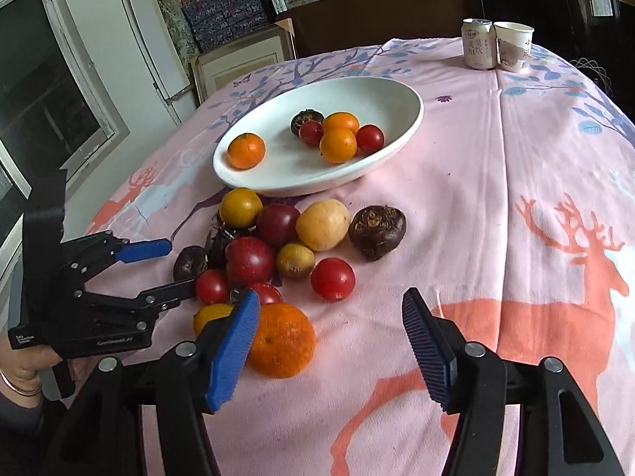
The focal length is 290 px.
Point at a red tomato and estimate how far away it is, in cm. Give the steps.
Location: (334, 280)
Edge pixels: (316, 266), (350, 292)
Span in pixels = √((350 - 316)² + (292 - 266)²) = 43 px
Actual span ≈ 2.9 cm
Distance from the camera = focal length × actual span / span in pixels = 290 × 2.9 / 43 = 19.6 cm
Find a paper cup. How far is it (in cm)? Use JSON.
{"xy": [514, 37], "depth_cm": 32.4}
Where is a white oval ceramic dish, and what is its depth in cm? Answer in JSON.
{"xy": [292, 169], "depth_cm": 30.8}
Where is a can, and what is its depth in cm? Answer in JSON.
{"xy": [478, 33], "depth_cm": 35.9}
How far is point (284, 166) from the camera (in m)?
0.32
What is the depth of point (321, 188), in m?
0.25
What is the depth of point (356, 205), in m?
0.25
